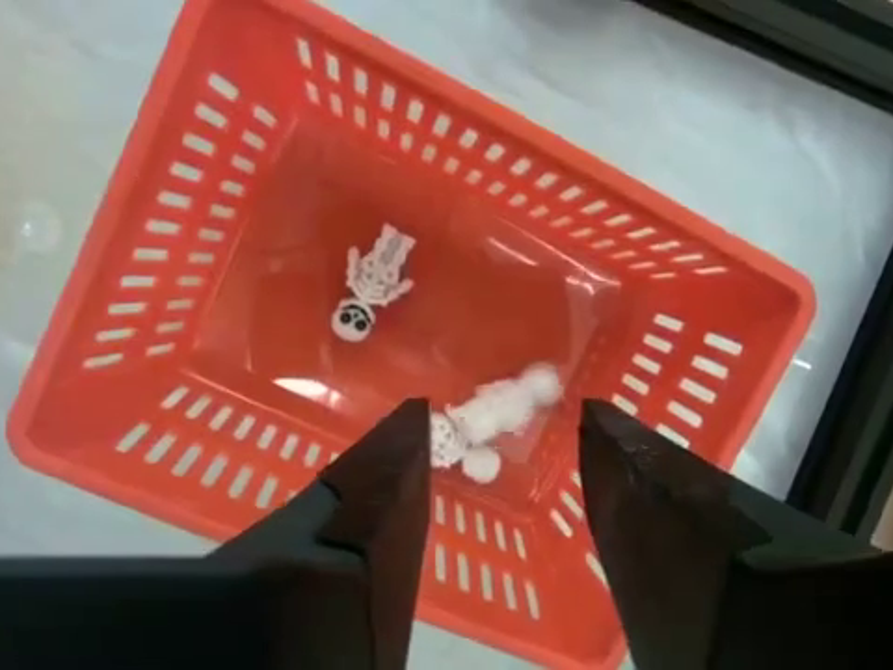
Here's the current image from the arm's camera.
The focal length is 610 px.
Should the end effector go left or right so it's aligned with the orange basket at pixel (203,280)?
left
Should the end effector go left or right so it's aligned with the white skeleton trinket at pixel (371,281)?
left
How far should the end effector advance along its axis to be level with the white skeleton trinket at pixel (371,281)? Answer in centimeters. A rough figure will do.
7 cm
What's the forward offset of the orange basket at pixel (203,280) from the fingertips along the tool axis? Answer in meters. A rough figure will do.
0.07 m
